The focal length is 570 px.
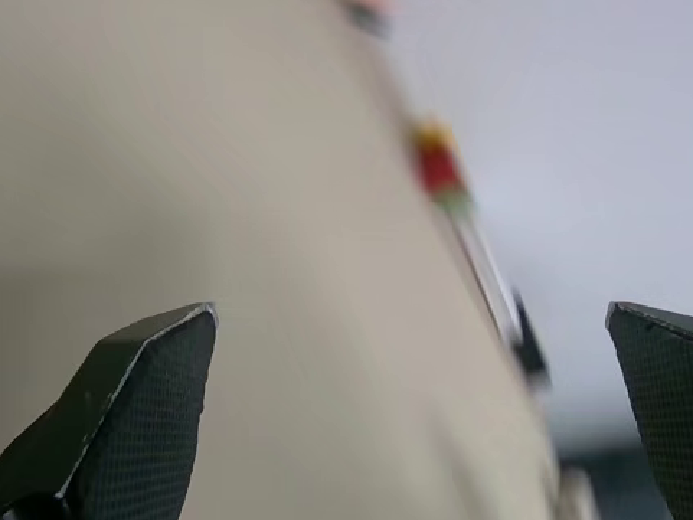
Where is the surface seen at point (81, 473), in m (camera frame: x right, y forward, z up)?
(-0.027, 0.058, -0.022)

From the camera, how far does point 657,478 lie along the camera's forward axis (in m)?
0.08

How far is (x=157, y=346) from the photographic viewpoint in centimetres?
7.7

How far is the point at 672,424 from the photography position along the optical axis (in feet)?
0.26

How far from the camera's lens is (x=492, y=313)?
0.77m

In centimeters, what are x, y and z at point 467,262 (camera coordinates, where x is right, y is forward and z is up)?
(15.9, 74.1, -0.5)

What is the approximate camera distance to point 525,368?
865mm

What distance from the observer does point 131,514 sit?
2.64 inches

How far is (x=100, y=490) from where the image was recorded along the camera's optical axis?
61 millimetres

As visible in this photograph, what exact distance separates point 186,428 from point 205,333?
0.02 meters

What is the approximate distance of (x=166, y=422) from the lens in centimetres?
7.8

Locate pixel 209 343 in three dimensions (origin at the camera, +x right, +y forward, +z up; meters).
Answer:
(-0.023, 0.098, -0.015)

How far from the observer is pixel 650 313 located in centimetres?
9.1
